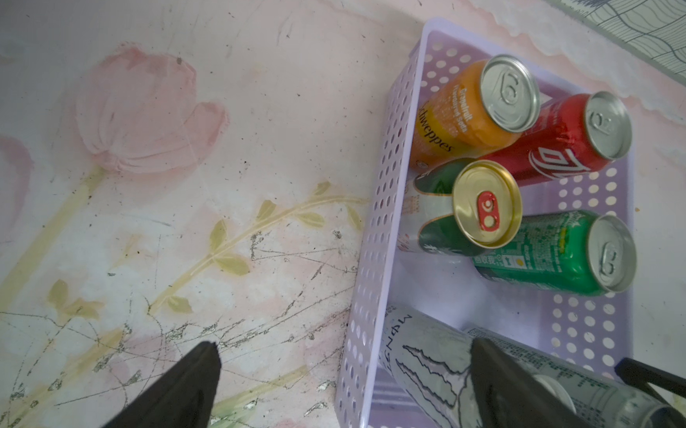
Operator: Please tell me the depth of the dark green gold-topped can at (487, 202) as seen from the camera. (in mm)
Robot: 170 mm
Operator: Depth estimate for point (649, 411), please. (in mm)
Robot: 151 mm
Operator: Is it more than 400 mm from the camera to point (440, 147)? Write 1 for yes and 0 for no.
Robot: 0
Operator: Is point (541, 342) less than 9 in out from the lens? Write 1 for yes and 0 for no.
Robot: 0
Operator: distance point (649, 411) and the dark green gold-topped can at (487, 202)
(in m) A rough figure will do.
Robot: 0.14 m
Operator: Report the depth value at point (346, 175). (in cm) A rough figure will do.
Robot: 27 cm
